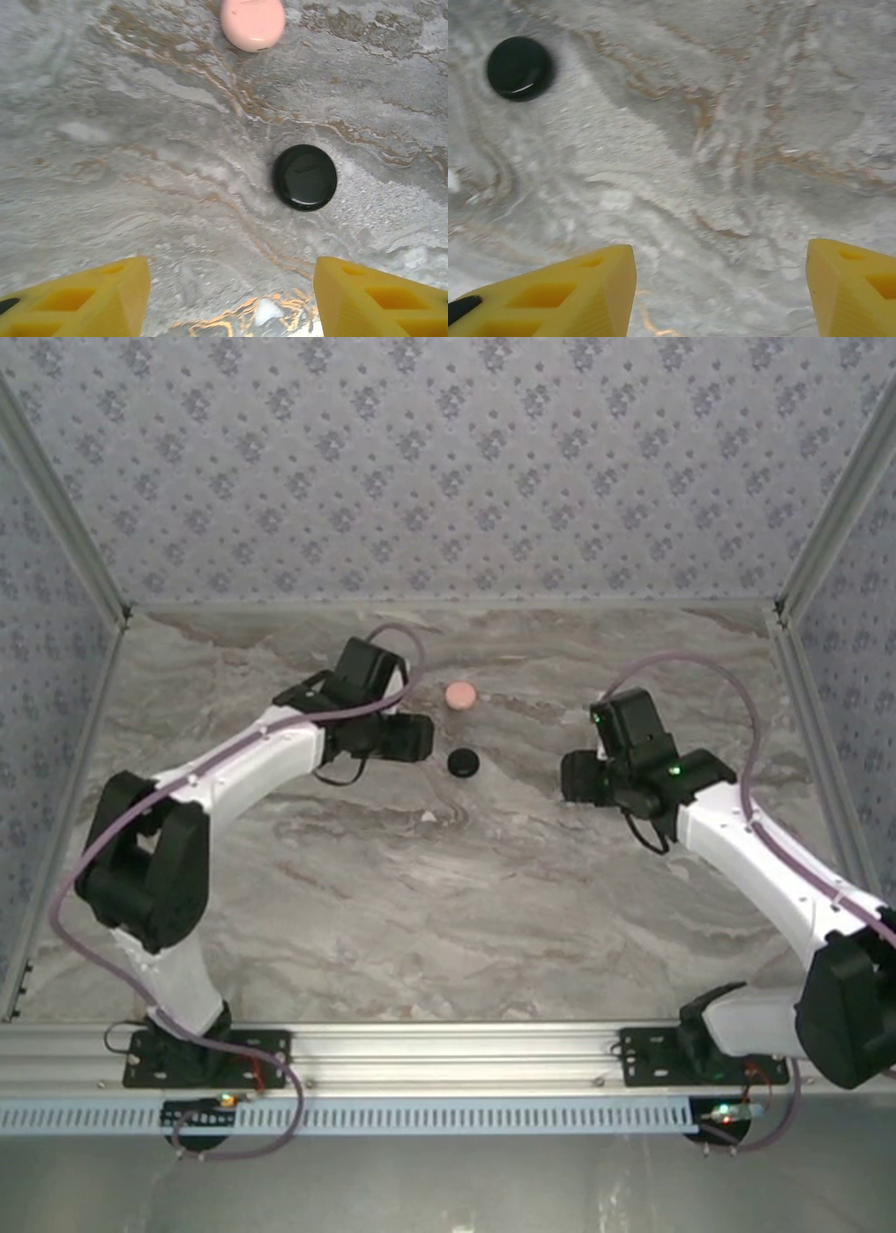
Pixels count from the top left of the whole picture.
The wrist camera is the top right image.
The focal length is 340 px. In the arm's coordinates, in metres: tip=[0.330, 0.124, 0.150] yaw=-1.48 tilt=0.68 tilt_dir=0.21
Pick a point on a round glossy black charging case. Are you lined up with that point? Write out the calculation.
Round glossy black charging case: pixel (521, 67)
Going straight down, the gripper lands at: (741, 226)
Error right in the picture ≈ -0.154 m
Error up in the picture ≈ 0.112 m
Picture right, in the arm's axes = (cos(yaw), sin(yaw)) = (cos(-1.48), sin(-1.48)) = (0.091, -0.996)
Picture up, in the arm's axes = (-sin(yaw), cos(yaw)) = (0.996, 0.091)
Move = error right × picture right + error up × picture up = -0.154 × (0.091, -0.996) + 0.112 × (0.996, 0.091) = (0.098, 0.164) m
New position = tip + move = (0.330, 0.124) + (0.098, 0.164) = (0.428, 0.288) m
Length of the move = √(0.098² + 0.164²) = 0.191 m
Lined up (within 0.02 m)? 0.191 ≥ 0.02, so no
